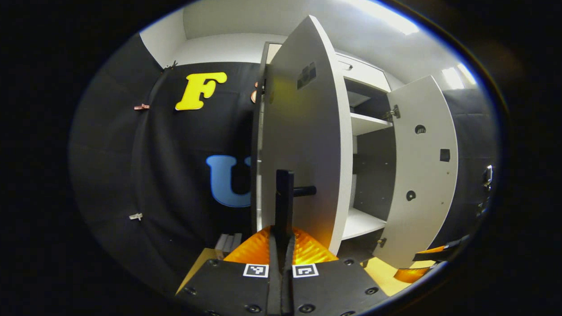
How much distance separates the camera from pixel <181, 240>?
The range from the camera to pixel <181, 240> is 47.8cm.
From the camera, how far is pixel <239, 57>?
The distance from the camera to pixel <239, 57> is 59.7cm.
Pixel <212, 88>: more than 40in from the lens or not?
No.
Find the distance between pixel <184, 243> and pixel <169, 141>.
Measured in 3D, the distance from pixel <184, 243> to pixel <169, 141> is 58.2cm.
